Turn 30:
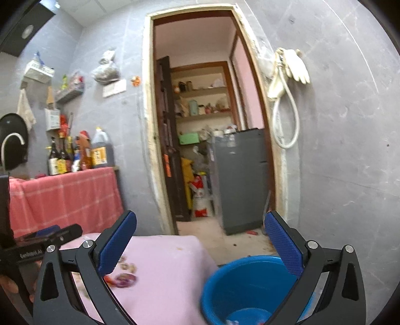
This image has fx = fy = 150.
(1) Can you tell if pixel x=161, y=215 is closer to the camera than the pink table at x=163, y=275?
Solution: no
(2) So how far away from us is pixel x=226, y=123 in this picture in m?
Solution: 2.119 meters
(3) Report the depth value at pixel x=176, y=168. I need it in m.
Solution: 1.643 meters
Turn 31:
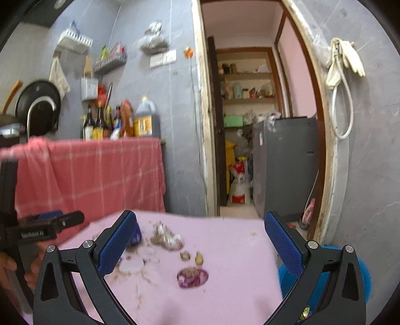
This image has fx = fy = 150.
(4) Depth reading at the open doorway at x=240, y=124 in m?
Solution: 1.766 meters
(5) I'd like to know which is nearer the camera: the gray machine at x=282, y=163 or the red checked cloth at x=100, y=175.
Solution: the red checked cloth
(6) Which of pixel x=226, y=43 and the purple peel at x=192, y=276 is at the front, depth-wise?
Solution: the purple peel at x=192, y=276
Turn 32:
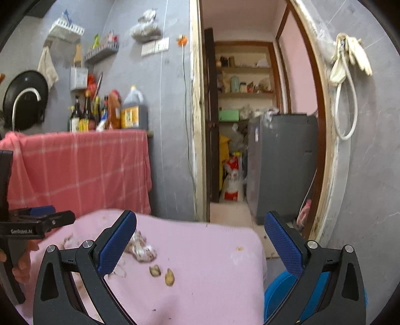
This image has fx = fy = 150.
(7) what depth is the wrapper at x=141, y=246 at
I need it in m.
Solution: 0.229 meters
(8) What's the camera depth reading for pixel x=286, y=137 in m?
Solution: 0.947 meters
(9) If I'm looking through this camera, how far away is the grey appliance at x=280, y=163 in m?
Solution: 0.989 meters
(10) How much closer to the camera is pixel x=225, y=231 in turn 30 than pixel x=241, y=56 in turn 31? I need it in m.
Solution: 0.525 meters
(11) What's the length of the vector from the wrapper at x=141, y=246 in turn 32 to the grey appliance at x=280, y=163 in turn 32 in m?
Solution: 1.035 meters
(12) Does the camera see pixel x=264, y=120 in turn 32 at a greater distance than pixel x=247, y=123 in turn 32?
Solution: no
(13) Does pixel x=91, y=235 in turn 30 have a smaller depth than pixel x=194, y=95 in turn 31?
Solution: yes
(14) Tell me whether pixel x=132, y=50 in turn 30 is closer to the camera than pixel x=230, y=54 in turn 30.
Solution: yes
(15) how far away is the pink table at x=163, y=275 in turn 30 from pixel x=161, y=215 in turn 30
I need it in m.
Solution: 0.619 meters
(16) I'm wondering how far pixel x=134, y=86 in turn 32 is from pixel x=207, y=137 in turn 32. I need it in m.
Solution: 0.485 meters
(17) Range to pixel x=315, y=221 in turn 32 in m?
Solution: 0.684 meters
